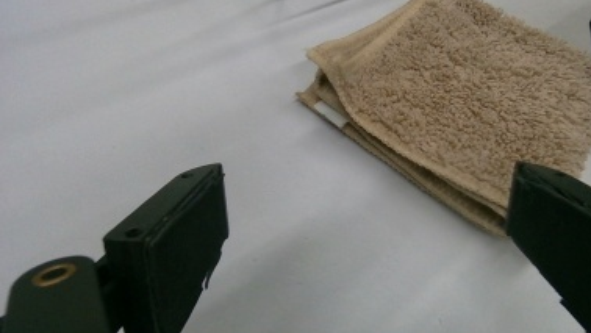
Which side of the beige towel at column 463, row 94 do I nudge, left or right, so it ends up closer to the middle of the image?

Right

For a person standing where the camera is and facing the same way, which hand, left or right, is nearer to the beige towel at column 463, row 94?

Right

